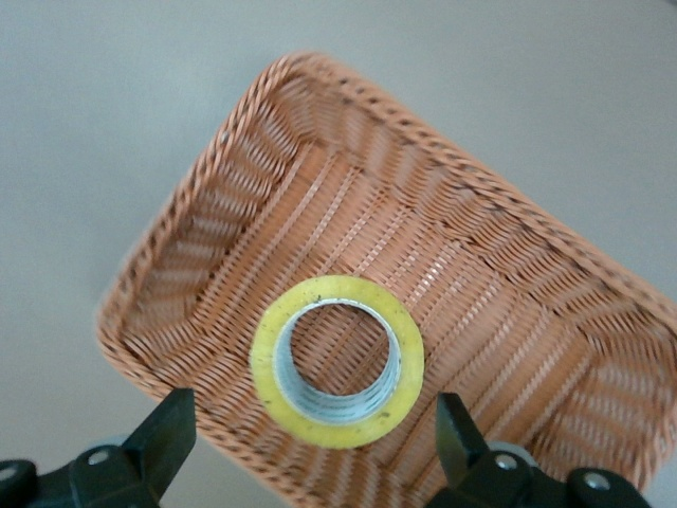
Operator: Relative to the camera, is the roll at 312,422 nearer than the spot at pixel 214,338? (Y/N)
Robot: Y
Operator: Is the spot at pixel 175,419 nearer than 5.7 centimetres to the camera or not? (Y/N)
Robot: N
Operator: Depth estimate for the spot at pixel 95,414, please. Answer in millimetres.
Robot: 330 millimetres
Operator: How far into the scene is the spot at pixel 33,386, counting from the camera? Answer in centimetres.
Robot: 33.2 centimetres
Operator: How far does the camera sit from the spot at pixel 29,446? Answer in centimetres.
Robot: 33.2 centimetres
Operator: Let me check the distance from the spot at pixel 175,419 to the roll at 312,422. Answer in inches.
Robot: 5.8 inches
